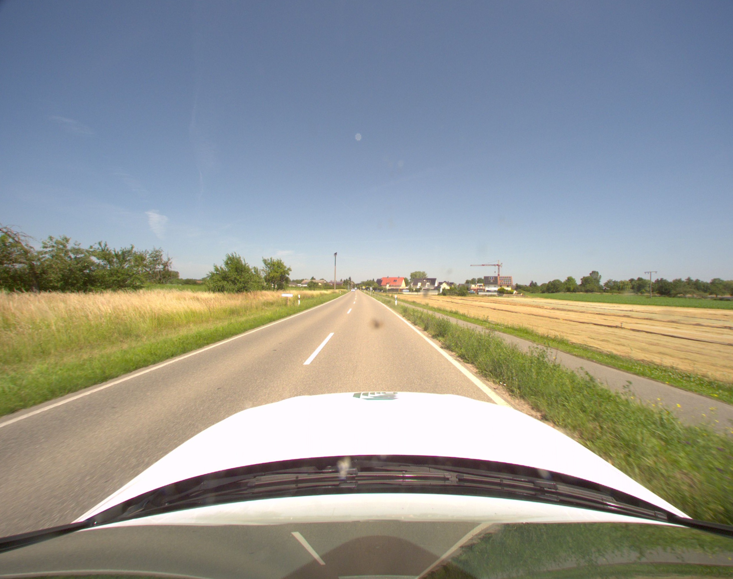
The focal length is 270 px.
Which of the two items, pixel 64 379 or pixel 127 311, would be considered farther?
pixel 127 311

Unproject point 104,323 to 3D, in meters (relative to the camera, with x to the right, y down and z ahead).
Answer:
(-8.90, 1.18, 9.15)

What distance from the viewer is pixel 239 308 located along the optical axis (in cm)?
1801

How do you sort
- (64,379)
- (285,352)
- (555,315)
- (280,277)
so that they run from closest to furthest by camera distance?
1. (64,379)
2. (285,352)
3. (555,315)
4. (280,277)

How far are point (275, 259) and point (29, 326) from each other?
3532 centimetres

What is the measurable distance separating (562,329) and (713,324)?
17872 millimetres

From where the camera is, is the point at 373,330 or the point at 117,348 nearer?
the point at 117,348

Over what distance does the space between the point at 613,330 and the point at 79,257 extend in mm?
34959

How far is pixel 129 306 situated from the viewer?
35.7 ft

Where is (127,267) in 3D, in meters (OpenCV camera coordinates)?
(-18.03, -1.47, 20.29)

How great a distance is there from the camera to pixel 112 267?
66.6 feet

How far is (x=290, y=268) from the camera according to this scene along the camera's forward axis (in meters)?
41.0

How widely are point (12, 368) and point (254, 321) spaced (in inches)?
254

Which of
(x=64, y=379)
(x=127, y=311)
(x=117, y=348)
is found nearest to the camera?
(x=64, y=379)

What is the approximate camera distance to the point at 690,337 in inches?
613

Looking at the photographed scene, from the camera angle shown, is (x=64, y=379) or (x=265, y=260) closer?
(x=64, y=379)

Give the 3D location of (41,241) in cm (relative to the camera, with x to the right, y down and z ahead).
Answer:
(-2152, -301, 1788)

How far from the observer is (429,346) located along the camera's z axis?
23.6 ft

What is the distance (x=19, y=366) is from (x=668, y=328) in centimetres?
3144

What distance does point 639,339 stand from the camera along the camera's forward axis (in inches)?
549

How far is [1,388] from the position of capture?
4.08m

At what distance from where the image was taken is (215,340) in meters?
8.13

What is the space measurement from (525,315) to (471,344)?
79.8ft
